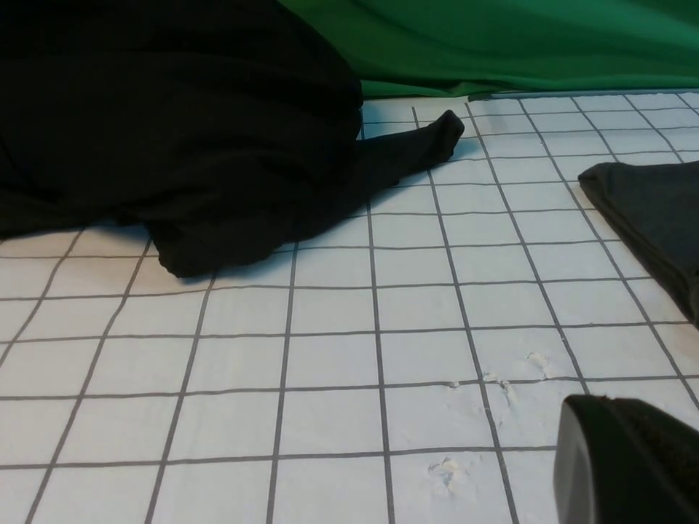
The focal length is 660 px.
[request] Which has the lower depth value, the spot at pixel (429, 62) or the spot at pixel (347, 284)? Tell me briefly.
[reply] The nearer one is the spot at pixel (347, 284).
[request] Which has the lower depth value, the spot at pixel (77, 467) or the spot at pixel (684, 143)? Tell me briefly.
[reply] The nearer one is the spot at pixel (77, 467).
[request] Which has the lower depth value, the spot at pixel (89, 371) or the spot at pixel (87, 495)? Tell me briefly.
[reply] The nearer one is the spot at pixel (87, 495).
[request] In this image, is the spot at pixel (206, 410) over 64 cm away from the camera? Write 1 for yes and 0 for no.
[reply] 0
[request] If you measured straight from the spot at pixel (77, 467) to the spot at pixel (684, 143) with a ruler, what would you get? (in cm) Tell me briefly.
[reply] My estimate is 48.3 cm.
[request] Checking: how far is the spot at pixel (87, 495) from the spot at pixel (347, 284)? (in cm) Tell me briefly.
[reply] Estimated: 17.4 cm.
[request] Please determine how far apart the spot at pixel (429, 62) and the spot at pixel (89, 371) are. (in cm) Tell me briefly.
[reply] About 41.8 cm, straight-line.
